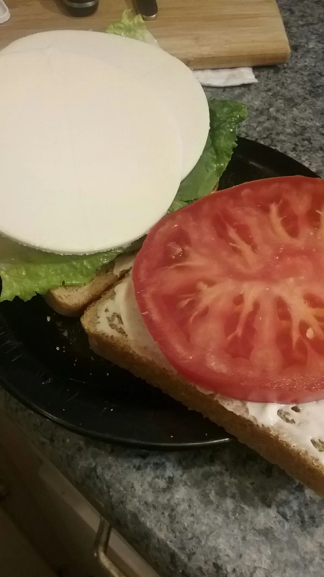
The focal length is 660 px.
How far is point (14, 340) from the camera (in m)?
0.302
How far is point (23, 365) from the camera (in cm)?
29.3
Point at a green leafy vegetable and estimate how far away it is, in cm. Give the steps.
Position in the image: (213, 149)
Endpoints: (191, 200), (235, 102)
Apparent size = sqrt((235 - 191)**2 + (200 - 102)**2) = 107 px
True size ~ 5.6 cm
Depth = focal length * true size / apparent size = 660 * 5.6 / 107 = 34.5 cm
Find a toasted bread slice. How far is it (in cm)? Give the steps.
Position in the image: (88, 291)
Endpoints: (53, 309), (134, 257)
Apparent size = sqrt((134 - 53)**2 + (309 - 257)**2) = 96 px
True size ~ 4.7 cm
Depth = focal length * true size / apparent size = 660 * 4.7 / 96 = 32.3 cm
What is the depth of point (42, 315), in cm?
32.1
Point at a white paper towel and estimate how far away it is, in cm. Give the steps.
Position in the image: (225, 76)
Endpoints: (196, 77), (254, 76)
Apparent size = sqrt((254 - 196)**2 + (77 - 76)**2) = 58 px
True size ~ 3.6 cm
Depth = focal length * true size / apparent size = 660 * 3.6 / 58 = 41.0 cm
